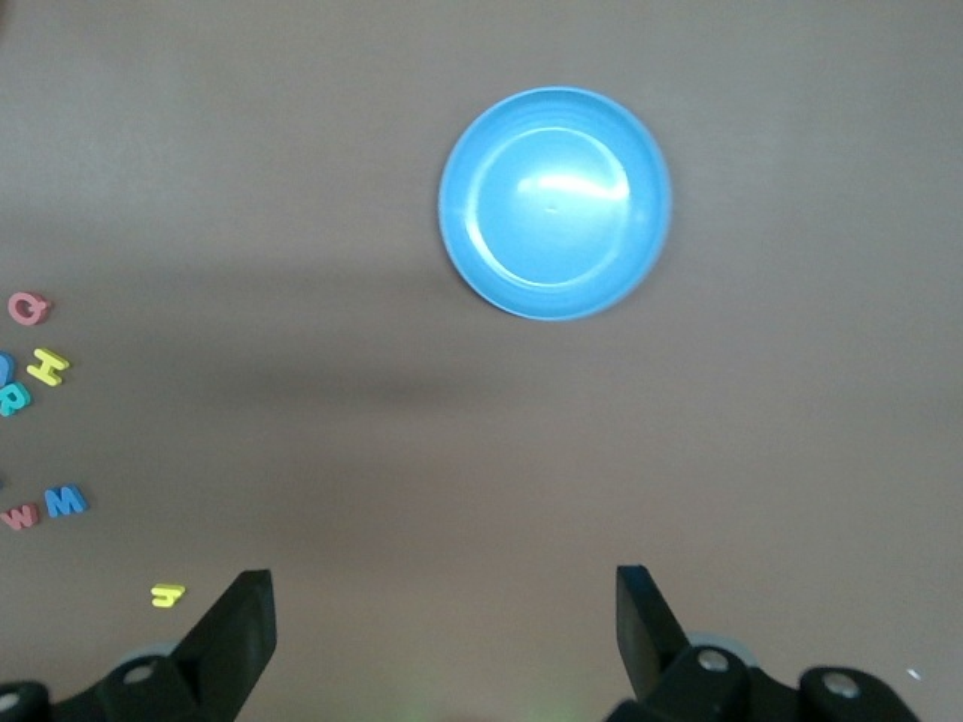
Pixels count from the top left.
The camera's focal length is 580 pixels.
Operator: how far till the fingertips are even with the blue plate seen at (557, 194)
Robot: Approximately 37.7 centimeters
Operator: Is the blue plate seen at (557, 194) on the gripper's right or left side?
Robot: Right
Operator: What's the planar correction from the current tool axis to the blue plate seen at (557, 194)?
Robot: Right: 7.9 centimeters / up: 16.8 centimeters
